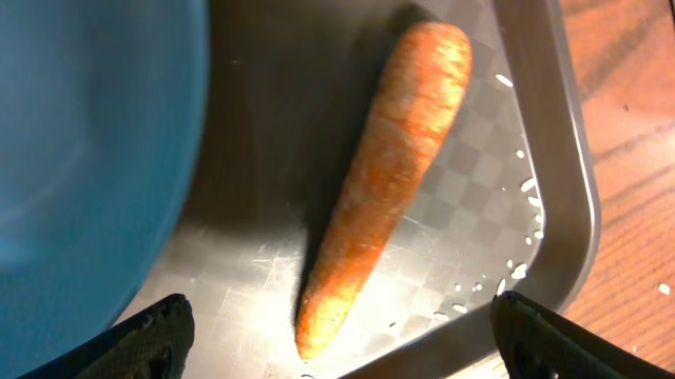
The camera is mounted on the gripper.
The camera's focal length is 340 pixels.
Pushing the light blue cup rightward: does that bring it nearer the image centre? Yes
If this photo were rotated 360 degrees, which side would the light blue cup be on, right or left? Left
